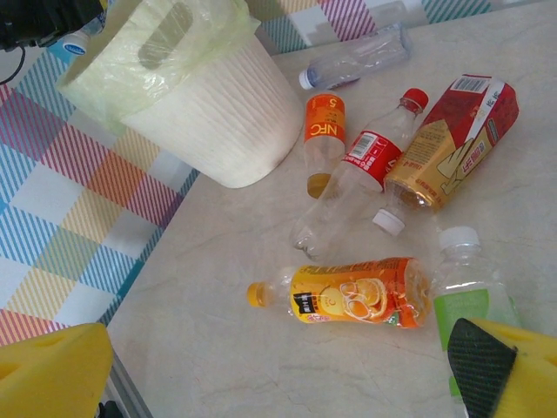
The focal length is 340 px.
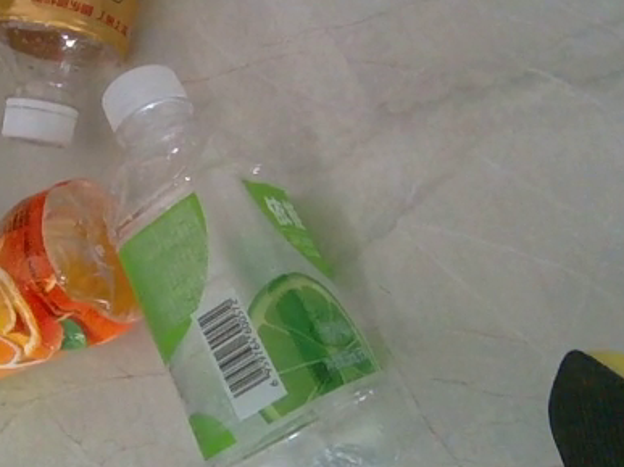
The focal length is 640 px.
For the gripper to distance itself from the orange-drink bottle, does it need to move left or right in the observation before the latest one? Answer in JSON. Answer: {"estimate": "left"}
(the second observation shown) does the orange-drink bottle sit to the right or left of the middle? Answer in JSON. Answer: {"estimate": "left"}
